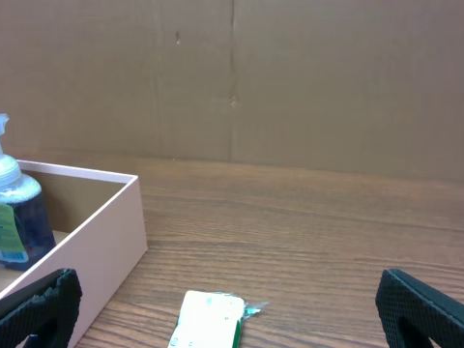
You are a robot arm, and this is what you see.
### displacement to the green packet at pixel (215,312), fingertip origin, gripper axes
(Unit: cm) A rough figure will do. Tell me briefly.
Move 1 cm to the left, 16 cm down and 13 cm forward.

